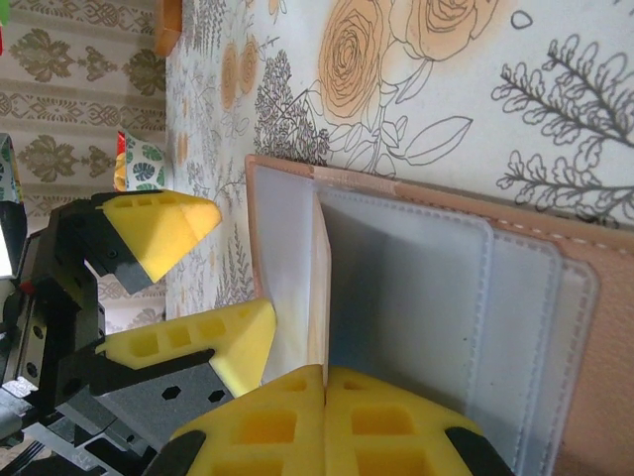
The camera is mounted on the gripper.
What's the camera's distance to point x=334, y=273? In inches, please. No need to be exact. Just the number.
5
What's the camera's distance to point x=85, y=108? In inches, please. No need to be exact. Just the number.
22
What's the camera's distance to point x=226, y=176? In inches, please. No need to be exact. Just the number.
10
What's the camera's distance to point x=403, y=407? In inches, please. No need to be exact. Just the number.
3
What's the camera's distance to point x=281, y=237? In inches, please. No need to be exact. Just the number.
6
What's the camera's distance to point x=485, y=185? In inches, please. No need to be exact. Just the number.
3
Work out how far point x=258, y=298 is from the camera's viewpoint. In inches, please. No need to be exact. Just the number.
7
